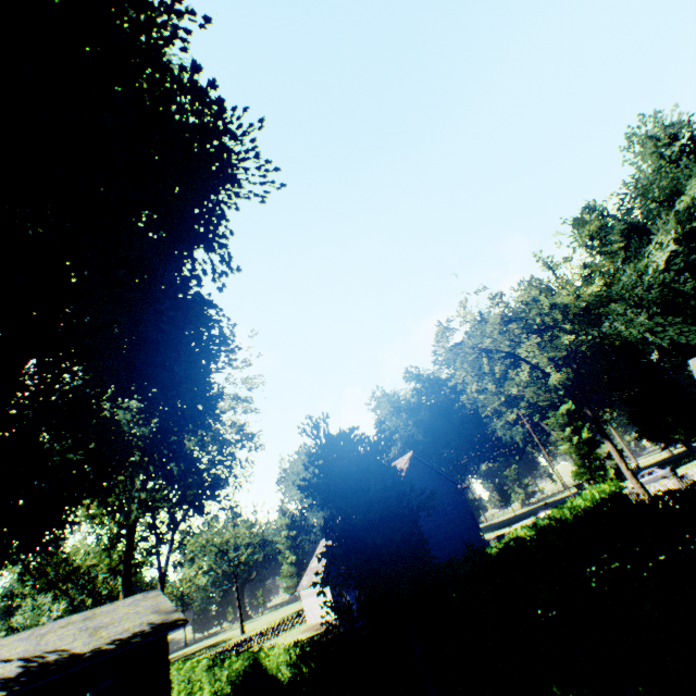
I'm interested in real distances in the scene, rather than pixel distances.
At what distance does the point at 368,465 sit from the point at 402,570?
3.03m

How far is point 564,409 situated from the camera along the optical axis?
2024 inches

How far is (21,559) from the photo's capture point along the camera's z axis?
13.1m

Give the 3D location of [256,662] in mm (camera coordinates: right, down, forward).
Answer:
(-4918, 16850, 18625)

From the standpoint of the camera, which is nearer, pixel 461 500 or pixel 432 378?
pixel 461 500

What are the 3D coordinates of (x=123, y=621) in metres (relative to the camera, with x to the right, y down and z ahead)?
(-10.76, 13.10, 16.67)

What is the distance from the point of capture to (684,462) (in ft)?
160

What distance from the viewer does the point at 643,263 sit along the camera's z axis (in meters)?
44.1

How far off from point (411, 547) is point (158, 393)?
33.4 ft

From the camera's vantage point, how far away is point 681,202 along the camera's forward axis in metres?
43.8

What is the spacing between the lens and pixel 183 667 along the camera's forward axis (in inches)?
1111

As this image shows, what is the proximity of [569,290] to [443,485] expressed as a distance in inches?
912

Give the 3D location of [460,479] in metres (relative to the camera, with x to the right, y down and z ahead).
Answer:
(22.42, 26.10, 69.31)

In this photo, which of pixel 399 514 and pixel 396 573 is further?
pixel 399 514

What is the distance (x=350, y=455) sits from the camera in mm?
11750

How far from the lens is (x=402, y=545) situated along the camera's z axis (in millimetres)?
9883

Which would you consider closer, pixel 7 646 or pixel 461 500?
pixel 7 646

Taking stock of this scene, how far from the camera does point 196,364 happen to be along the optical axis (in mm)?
16641

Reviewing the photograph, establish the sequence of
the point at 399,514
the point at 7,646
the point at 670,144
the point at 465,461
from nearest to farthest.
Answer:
the point at 399,514, the point at 7,646, the point at 670,144, the point at 465,461

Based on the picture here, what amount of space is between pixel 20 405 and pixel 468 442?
231 ft

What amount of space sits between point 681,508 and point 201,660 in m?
34.0

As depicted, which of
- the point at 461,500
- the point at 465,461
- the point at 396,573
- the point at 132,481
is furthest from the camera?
the point at 465,461

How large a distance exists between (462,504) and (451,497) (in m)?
1.48
